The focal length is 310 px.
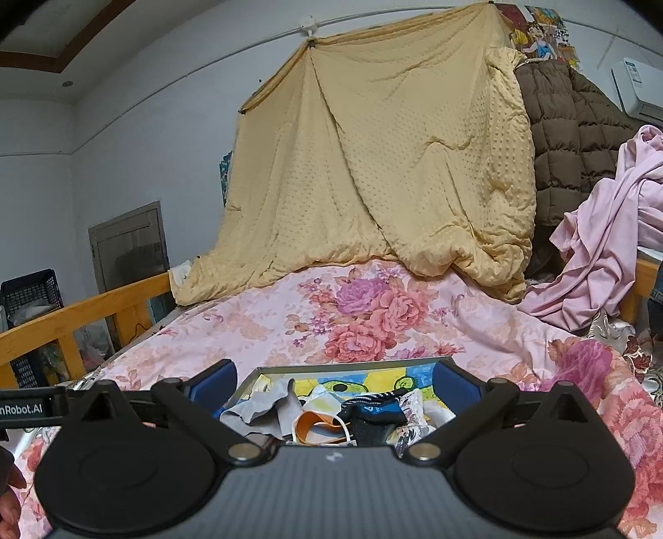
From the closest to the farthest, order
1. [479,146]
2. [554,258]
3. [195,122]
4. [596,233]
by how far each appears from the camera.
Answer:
[596,233]
[554,258]
[479,146]
[195,122]

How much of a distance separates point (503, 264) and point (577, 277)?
0.220 meters

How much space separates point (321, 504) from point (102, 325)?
107.05 inches

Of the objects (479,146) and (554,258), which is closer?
(554,258)

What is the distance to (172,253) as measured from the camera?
1.582m

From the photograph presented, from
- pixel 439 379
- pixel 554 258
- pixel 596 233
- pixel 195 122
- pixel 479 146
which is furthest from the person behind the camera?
pixel 195 122

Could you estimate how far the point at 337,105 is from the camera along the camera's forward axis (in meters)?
1.046

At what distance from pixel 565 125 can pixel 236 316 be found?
0.965m

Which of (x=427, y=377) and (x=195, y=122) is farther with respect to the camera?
(x=195, y=122)

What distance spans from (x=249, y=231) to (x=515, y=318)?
0.943 metres

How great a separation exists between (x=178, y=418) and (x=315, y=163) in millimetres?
1061

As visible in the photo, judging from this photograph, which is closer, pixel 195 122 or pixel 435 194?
pixel 435 194

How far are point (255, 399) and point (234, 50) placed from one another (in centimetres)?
167.7

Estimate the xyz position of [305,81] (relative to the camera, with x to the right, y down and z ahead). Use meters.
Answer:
(-0.125, -0.877, 1.083)

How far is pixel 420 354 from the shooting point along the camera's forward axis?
0.550 meters

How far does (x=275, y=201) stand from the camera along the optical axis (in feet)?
3.605

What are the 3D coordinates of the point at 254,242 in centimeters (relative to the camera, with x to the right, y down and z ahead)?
(-28.8, -16.2, 106.5)

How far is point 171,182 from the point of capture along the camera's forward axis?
147.5 cm

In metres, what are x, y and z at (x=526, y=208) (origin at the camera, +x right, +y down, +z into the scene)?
(0.460, -0.191, 0.620)

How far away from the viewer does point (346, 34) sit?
1028 millimetres

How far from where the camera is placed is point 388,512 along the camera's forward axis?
0.040 metres

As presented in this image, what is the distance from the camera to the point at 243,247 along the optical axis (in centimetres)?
108.0

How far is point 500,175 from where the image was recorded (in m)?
0.664
